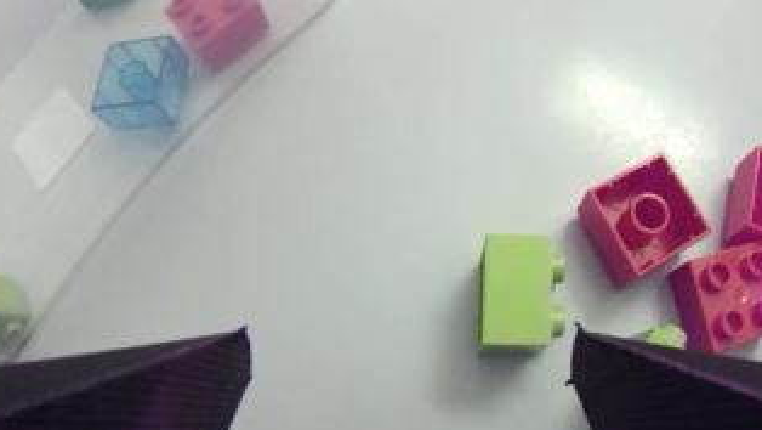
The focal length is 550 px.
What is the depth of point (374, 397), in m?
0.171
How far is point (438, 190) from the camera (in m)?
0.193
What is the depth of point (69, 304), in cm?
18.9
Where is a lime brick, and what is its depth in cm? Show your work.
Location: (510, 292)
Edge pixels: (521, 234), (521, 353)
Size in pixels = 353 - 234 = 119 px
True size ~ 3.3 cm
Depth = focal length * true size / size in pixels = 550 * 3.3 / 119 = 15.3 cm
